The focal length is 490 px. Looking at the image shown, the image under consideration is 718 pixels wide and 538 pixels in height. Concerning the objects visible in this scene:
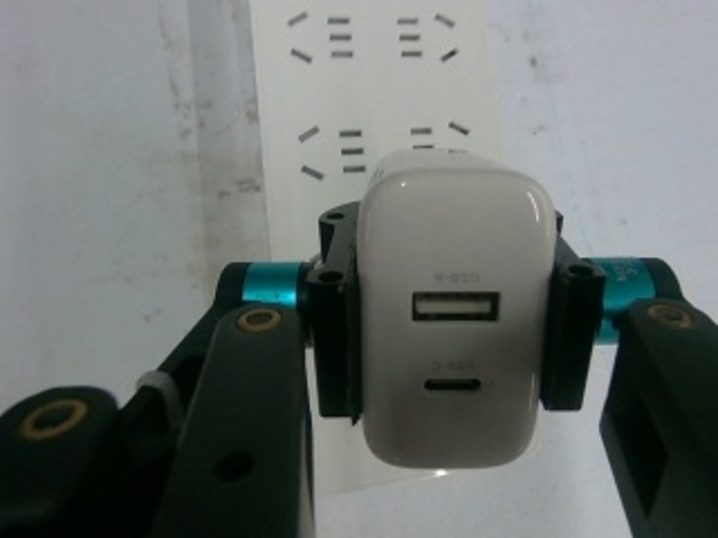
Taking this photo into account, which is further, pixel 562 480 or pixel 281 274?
pixel 562 480

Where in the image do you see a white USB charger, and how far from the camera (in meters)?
(452, 326), 0.086 meters

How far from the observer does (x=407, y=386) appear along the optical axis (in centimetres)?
9.0

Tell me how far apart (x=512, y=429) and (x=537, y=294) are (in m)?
0.027

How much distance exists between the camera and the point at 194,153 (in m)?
0.192

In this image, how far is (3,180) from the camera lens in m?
0.183

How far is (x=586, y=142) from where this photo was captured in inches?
8.39

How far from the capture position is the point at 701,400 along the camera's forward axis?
0.056m

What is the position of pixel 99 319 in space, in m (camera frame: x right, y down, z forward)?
(-0.092, 0.018, 0.181)

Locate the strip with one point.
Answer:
[375, 77]

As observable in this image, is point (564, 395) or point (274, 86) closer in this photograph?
point (564, 395)

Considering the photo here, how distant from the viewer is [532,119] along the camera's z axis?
21.1 cm

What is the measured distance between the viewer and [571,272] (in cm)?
8.3

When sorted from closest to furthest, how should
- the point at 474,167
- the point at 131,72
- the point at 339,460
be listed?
the point at 474,167 < the point at 339,460 < the point at 131,72

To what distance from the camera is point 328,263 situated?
89 mm

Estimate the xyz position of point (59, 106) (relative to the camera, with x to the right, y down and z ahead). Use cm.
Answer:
(-11.0, -6.0, 18.8)

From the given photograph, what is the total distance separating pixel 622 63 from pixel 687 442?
0.222 m

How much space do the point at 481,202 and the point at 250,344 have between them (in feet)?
0.142

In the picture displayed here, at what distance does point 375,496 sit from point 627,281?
0.137 metres
